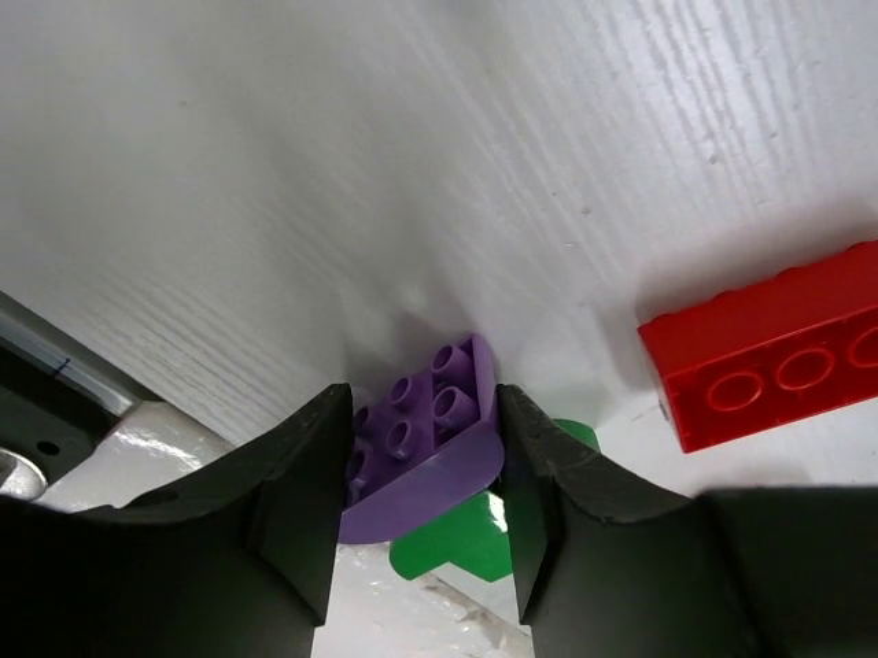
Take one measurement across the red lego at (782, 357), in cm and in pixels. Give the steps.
True size ≈ 3.6 cm
Edge pixels: (756, 283), (804, 418)
Apparent size = sqrt((804 - 756)^2 + (418 - 283)^2) = 143 px
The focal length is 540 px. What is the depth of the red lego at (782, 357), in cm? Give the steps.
Depth = focal length * true size / apparent size = 540 * 3.6 / 143 = 13.6 cm
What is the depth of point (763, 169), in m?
0.117
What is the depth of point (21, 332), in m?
0.143
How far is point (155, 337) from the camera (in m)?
0.143
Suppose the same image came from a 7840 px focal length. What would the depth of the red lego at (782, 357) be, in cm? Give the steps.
Depth = focal length * true size / apparent size = 7840 * 3.6 / 143 = 197.4 cm
